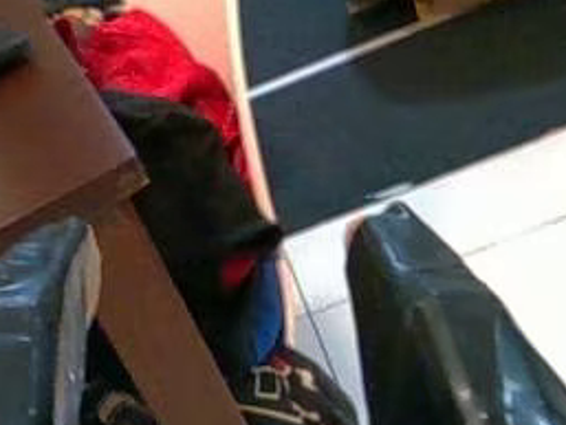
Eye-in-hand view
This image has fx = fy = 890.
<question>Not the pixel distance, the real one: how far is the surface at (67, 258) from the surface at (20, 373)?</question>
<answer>It comes to 19 mm.</answer>
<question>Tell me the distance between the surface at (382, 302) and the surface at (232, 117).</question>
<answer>It comes to 552 mm.</answer>
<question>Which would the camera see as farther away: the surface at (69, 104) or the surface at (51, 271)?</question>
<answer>The surface at (69, 104) sits farther back.</answer>
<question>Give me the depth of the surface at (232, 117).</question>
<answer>Its depth is about 640 mm.</answer>
